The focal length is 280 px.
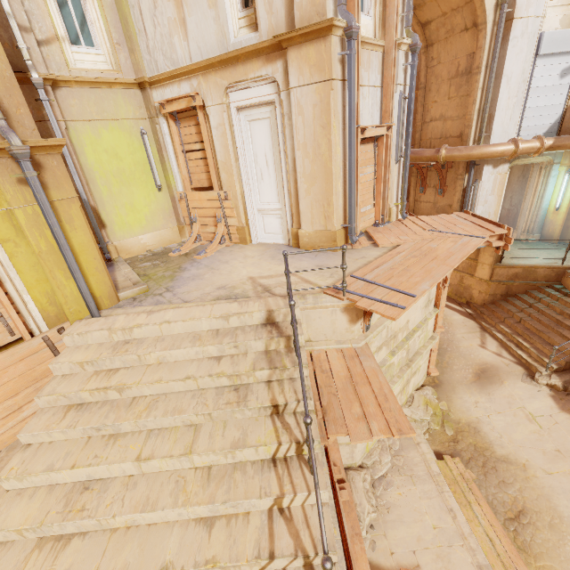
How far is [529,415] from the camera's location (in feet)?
26.9

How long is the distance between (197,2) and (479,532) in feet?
43.9

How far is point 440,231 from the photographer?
7.80 m

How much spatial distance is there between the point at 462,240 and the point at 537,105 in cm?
809

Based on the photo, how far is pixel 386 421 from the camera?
4008mm

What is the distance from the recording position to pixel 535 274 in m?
10.8

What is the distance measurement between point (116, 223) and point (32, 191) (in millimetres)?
4253

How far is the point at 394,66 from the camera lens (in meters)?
7.28

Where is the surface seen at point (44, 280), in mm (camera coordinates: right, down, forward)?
(-4289, -71, 5074)

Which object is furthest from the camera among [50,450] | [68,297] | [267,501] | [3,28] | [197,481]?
[3,28]

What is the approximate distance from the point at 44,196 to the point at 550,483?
40.2ft

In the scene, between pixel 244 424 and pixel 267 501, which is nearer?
pixel 267 501

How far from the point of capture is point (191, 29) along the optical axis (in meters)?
7.06

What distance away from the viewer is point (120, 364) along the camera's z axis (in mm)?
4715

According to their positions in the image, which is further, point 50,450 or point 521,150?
point 521,150

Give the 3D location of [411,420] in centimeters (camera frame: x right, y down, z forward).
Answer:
(375, 402, 843)

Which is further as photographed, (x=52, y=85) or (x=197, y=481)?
(x=52, y=85)

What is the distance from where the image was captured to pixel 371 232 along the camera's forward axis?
845 cm

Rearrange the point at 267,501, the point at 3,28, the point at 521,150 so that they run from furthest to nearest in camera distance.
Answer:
1. the point at 521,150
2. the point at 3,28
3. the point at 267,501

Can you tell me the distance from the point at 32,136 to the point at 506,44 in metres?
13.8

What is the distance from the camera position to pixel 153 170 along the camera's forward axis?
346 inches

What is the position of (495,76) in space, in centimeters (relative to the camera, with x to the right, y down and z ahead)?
(744, -738, 1007)

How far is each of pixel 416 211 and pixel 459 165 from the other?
300 centimetres
